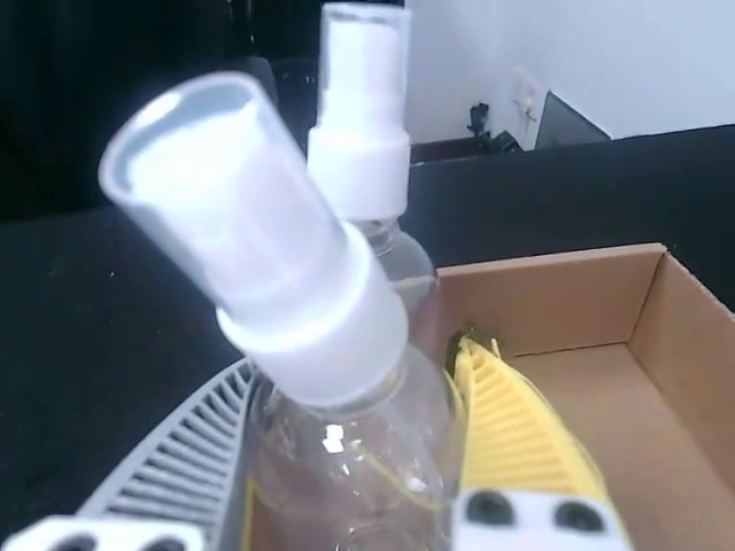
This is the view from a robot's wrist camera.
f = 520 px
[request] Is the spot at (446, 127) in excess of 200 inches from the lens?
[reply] no
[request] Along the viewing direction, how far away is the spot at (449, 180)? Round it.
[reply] The camera is 14 inches from the spot at (449, 180).
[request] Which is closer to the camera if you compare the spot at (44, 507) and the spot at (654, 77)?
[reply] The spot at (44, 507), it seems.
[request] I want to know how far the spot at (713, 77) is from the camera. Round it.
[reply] Depth: 32 inches.
